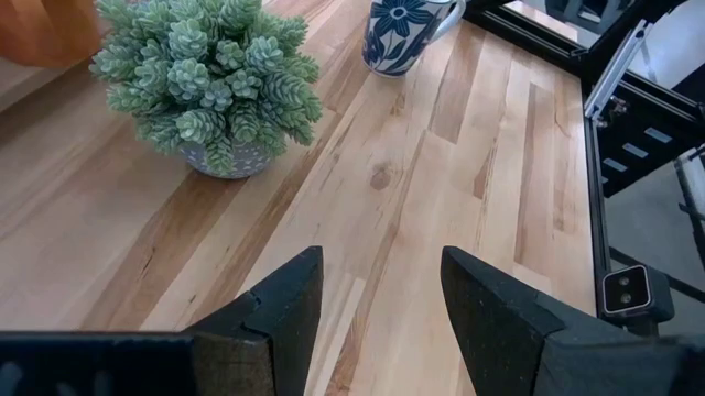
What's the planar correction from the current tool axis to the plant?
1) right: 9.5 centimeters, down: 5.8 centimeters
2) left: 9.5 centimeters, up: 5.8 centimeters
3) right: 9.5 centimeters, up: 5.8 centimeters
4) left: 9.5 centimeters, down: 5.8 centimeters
2
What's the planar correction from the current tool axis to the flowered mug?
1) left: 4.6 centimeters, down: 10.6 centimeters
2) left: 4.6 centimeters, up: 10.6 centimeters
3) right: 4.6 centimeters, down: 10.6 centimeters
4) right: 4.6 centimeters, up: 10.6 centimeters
4
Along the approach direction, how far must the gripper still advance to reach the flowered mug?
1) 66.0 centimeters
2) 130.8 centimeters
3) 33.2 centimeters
3
